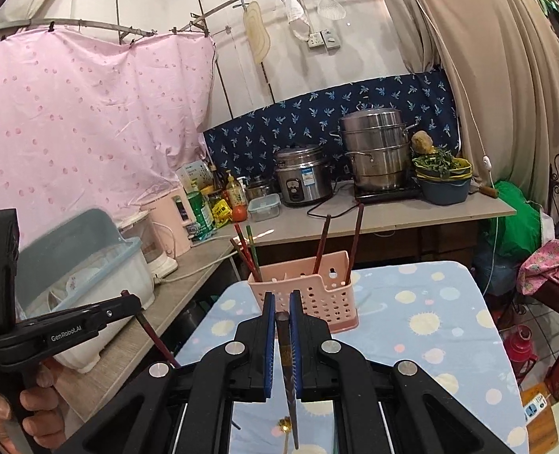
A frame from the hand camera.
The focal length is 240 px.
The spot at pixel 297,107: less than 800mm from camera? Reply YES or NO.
NO.

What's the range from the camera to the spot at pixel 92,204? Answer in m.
0.693m.

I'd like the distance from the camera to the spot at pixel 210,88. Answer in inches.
51.9in.

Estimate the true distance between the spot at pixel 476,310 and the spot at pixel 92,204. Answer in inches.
45.0in.

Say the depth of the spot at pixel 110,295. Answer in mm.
466mm.

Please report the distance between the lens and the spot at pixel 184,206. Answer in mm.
894mm.

